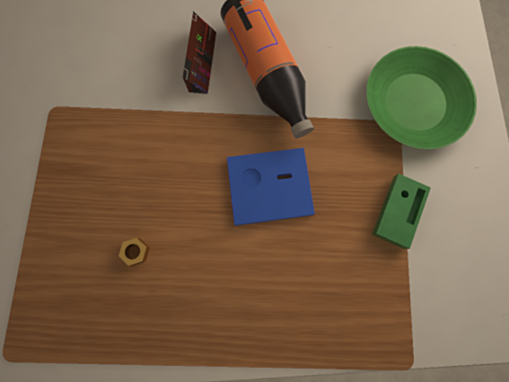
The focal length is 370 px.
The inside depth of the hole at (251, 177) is 0.4 cm.
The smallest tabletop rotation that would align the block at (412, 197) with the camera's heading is 29 degrees.
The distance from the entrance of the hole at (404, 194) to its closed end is 1.9 cm.
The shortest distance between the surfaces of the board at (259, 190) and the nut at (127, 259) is 11.8 cm.
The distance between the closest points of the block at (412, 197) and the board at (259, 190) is 8.6 cm.
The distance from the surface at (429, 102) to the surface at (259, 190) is 29.6 cm.
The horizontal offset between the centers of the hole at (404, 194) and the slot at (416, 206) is 2.2 cm.
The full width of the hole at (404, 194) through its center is 1.1 cm.
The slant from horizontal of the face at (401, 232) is 0 degrees.
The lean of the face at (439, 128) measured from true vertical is 64 degrees.
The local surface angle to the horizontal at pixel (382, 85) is 29 degrees.
